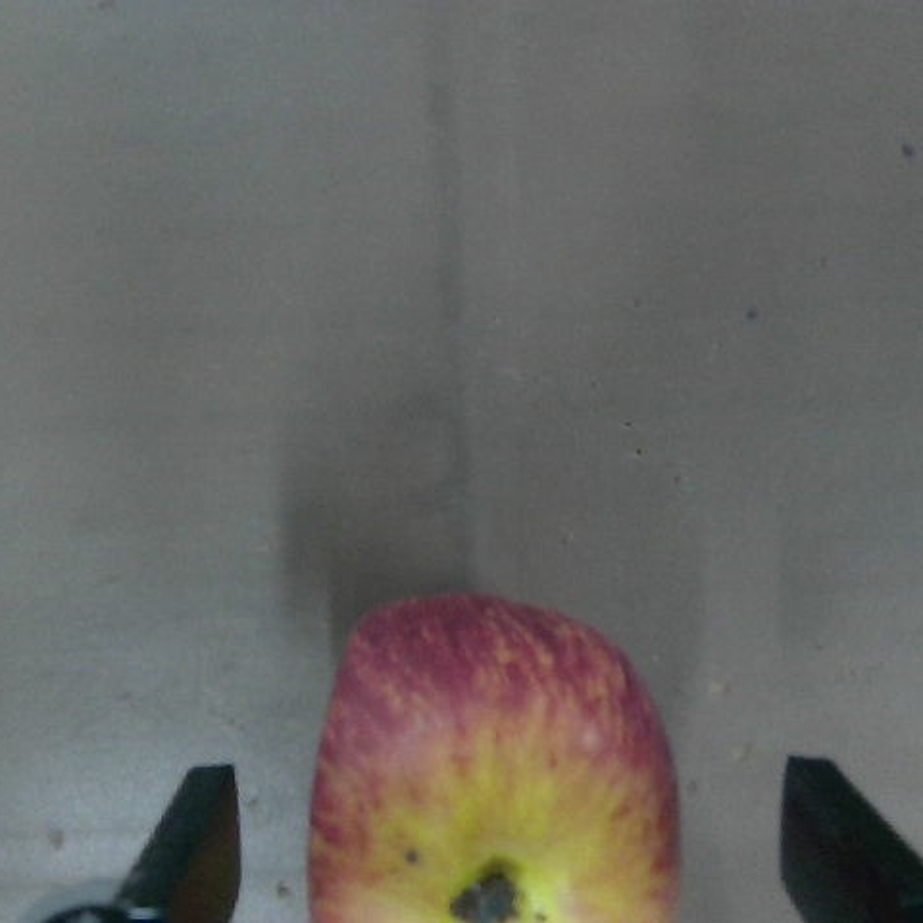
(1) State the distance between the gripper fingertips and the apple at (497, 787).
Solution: 0.04 metres.
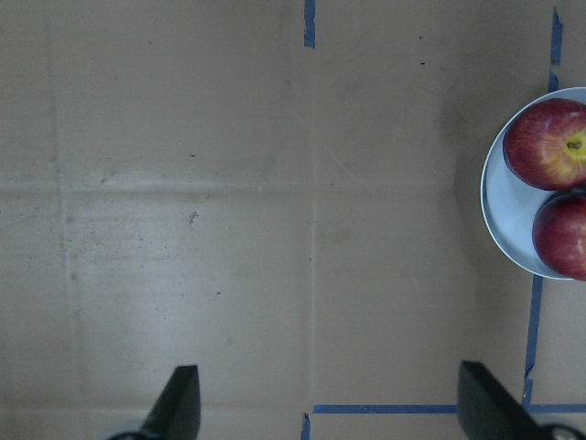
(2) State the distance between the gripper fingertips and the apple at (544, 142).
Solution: 0.29 metres.
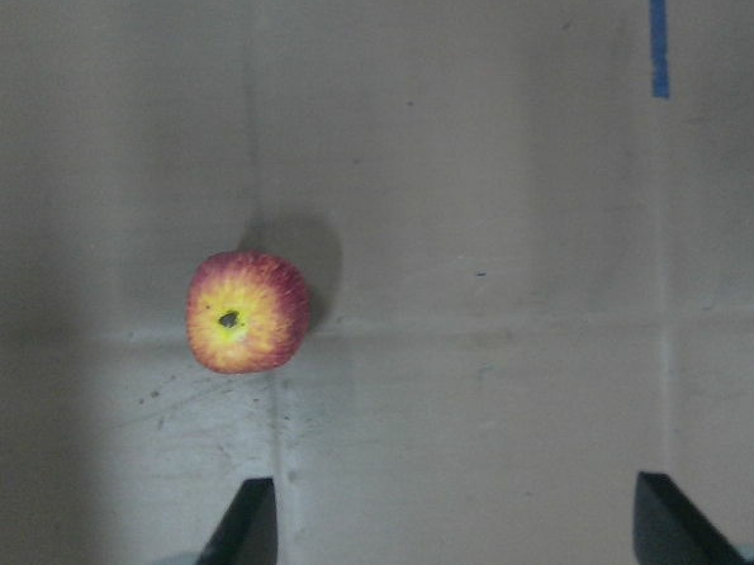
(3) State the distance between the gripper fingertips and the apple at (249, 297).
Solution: 0.18 metres.
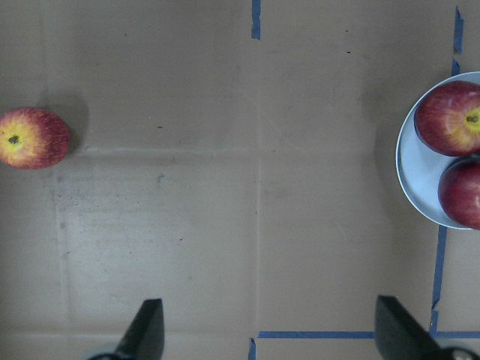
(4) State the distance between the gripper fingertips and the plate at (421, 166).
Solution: 0.33 metres.
